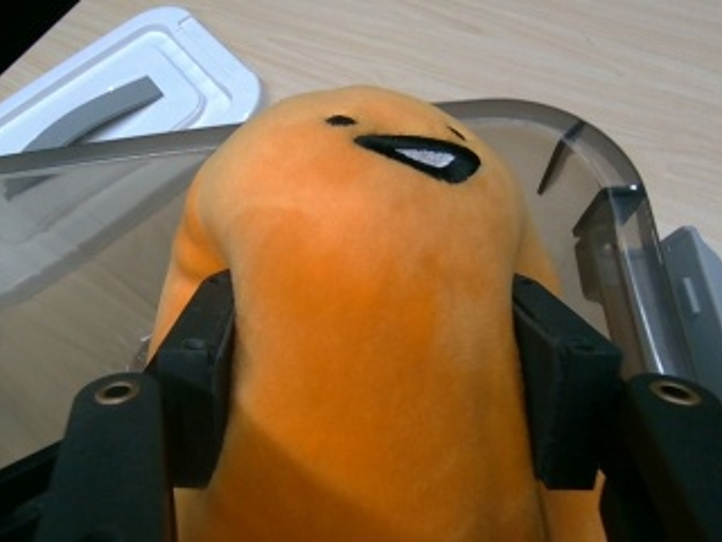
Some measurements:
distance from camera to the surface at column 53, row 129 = 32.0 centimetres
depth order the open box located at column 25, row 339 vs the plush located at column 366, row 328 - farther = the open box
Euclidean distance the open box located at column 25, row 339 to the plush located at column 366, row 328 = 29.0 centimetres
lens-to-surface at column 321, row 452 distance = 7.2 centimetres
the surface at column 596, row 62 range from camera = 31.4 centimetres
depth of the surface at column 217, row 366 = 7.1 centimetres
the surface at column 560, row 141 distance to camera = 14.7 centimetres
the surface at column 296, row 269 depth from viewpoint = 7.9 centimetres
